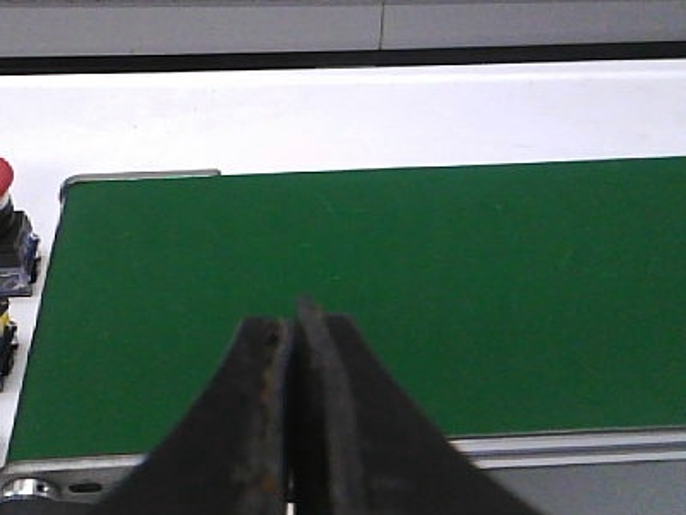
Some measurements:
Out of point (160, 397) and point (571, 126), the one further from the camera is point (571, 126).
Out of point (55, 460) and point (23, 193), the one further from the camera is point (23, 193).
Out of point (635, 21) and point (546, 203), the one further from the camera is point (635, 21).
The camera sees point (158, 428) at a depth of 32.1 cm.
